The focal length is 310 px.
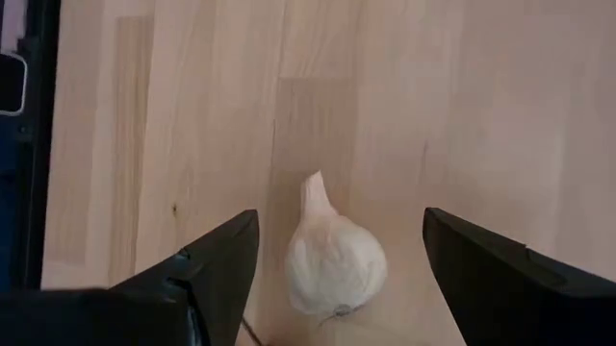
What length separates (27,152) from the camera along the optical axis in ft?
0.79

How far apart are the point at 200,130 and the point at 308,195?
86 mm

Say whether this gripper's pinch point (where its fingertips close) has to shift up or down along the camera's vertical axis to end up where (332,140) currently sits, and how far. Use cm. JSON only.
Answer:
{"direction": "up", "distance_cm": 3.6}

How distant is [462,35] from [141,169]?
0.680 feet

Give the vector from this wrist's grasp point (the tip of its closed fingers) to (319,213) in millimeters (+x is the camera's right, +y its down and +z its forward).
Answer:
(-6, 1, 38)

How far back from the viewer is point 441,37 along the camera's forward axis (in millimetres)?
153

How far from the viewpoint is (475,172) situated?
0.486 ft

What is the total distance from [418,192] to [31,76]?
288 millimetres

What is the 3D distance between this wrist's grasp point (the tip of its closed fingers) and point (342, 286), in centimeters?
3.1

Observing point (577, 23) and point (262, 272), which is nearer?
point (577, 23)

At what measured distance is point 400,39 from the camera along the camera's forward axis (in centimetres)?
15.8

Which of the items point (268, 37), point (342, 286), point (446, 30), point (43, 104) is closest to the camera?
point (342, 286)

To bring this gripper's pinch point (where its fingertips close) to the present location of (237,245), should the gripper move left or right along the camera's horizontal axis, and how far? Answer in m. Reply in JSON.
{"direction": "left", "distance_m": 0.030}

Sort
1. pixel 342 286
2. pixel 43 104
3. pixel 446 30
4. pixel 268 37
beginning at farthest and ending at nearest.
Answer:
pixel 43 104 → pixel 268 37 → pixel 446 30 → pixel 342 286

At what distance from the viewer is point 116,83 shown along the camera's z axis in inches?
8.56

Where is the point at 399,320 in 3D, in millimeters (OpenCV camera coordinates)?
(47, 75, 158)

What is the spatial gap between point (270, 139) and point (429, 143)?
86mm

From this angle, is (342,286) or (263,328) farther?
(263,328)

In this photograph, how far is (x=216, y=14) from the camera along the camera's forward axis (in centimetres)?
19.2

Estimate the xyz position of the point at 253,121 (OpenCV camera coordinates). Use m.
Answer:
(-0.032, -0.031, 0.184)

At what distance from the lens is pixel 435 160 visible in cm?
15.4

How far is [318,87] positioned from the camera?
0.564 feet

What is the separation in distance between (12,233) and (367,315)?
0.920 ft

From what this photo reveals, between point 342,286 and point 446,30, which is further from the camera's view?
point 446,30

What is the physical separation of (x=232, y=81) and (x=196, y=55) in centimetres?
3.2

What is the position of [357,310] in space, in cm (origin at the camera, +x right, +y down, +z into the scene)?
(2.6, 7.3, 16.5)

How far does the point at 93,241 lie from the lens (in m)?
0.22
